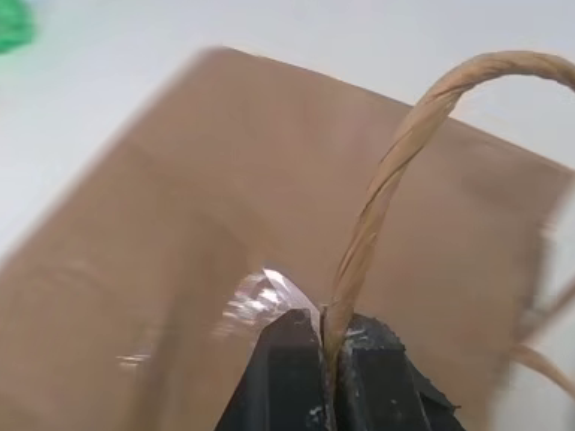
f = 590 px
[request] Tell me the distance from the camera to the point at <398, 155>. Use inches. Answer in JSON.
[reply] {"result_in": 3.2}
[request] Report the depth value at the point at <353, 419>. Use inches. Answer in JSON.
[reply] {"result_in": 2.6}
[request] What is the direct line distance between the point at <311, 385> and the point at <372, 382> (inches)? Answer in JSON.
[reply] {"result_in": 0.3}
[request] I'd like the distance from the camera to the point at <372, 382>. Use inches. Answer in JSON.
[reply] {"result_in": 2.8}
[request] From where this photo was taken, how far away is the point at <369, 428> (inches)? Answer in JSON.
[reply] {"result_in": 2.5}
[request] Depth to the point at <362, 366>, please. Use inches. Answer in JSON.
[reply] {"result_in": 2.9}
